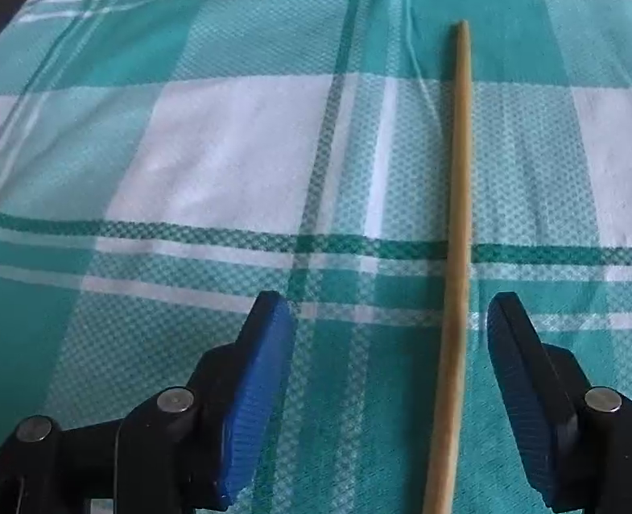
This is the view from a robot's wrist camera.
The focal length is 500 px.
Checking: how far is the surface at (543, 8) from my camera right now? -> Roughly 20.0 centimeters from the viewpoint.
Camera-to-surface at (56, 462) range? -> I'd say 6.9 centimeters.
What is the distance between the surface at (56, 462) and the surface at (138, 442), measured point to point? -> Looks like 1.5 centimeters.
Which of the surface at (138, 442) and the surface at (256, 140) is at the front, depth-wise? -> Looks like the surface at (138, 442).
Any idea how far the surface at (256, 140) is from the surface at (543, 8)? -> ~15.2 centimeters
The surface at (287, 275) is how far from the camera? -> Close to 15.7 centimeters.
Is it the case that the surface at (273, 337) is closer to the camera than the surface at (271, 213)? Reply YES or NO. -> YES
